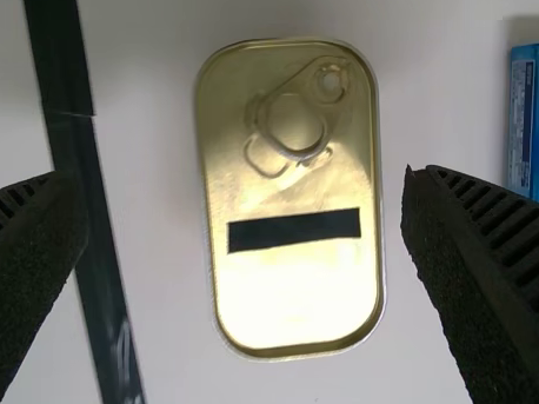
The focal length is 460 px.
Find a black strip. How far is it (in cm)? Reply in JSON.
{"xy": [50, 4], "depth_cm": 17.6}
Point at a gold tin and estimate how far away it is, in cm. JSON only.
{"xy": [285, 107], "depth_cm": 13.8}
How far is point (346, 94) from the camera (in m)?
0.139
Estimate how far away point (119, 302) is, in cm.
19.3
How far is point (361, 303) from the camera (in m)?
0.146
